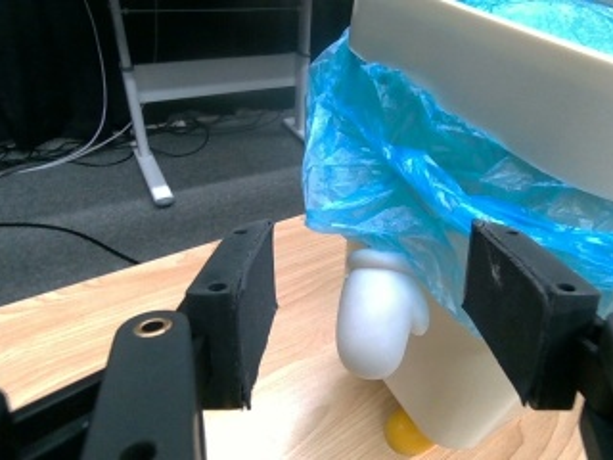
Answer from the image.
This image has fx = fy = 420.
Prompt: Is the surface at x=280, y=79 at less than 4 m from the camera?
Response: yes

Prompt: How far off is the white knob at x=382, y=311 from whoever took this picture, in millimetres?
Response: 158 mm

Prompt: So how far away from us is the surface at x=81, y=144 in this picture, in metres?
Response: 1.829 m

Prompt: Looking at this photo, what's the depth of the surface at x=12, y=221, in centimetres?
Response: 144.8 cm

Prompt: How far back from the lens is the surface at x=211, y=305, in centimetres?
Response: 7.2 cm

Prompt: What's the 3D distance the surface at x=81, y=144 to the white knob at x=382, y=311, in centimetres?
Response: 198.2 cm

